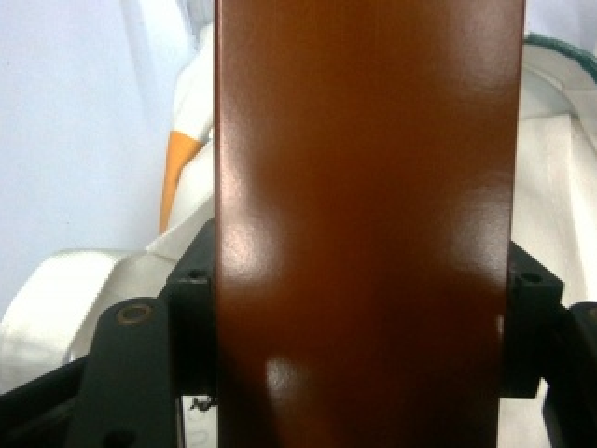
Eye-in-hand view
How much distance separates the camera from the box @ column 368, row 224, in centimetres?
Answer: ~7.0 centimetres.
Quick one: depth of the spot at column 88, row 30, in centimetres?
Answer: ~24.9 centimetres.
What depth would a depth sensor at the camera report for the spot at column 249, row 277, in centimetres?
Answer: ~7.2 centimetres.
